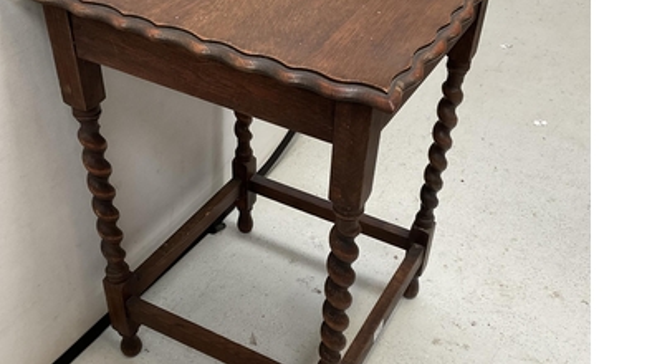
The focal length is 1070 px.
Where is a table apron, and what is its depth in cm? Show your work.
Location: (204, 78)
Opposite edges: (71, 25), (330, 121)
Apparent size = sqrt((330 - 71)^2 + (121 - 25)^2) = 276 px
Actual size: about 42.5 cm
Distance from the camera = focal length * actual size / apparent size = 1070 * 42.5 / 276 = 164.8 cm
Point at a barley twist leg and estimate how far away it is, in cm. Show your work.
Location: (106, 225)
Opposite edges: (86, 110), (129, 354)
Apparent size = sqrt((129 - 86)^2 + (354 - 110)^2) = 248 px
Actual size: about 45.9 cm
Distance from the camera = focal length * actual size / apparent size = 1070 * 45.9 / 248 = 198.0 cm
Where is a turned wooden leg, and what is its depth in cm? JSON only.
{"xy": [340, 260], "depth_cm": 177.3}
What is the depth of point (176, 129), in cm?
231.0
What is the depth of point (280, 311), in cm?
238.1
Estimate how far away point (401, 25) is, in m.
1.638
